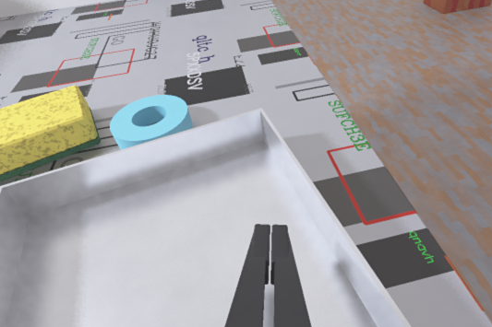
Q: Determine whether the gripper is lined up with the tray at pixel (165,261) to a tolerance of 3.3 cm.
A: nope
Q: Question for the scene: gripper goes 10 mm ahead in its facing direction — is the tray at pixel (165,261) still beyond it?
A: yep
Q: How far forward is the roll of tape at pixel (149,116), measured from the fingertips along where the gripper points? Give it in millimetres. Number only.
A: 156
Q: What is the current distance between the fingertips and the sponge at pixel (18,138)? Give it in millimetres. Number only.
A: 234
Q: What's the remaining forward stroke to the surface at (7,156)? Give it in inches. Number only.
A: 3.9
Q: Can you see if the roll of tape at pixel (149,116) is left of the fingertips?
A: yep
